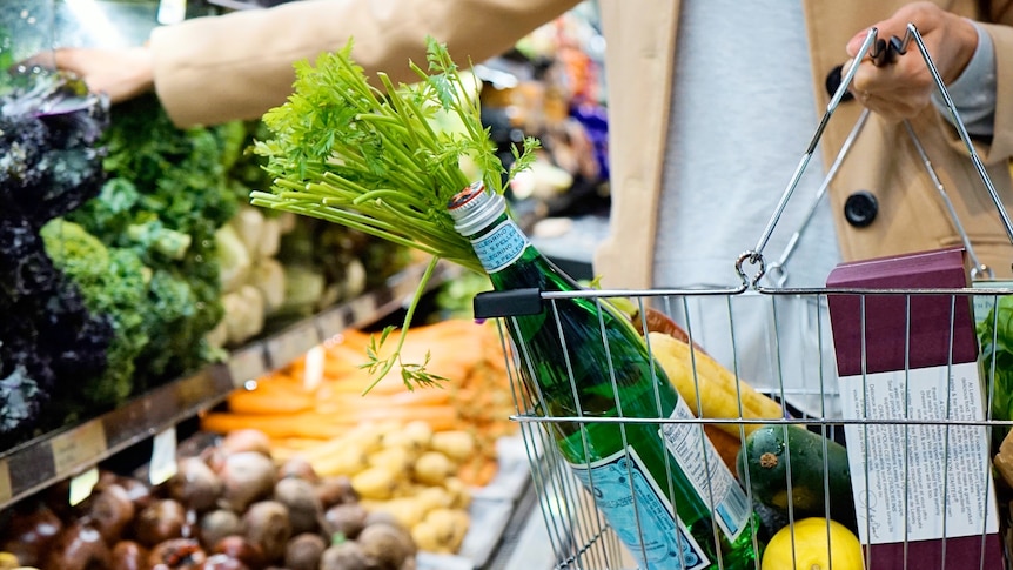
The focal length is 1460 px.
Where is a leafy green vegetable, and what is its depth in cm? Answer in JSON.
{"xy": [383, 160], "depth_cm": 85.0}
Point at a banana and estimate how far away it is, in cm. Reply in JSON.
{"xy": [711, 386], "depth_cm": 95.4}
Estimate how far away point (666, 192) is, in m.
1.300
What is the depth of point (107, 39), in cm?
130.1
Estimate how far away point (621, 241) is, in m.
1.293
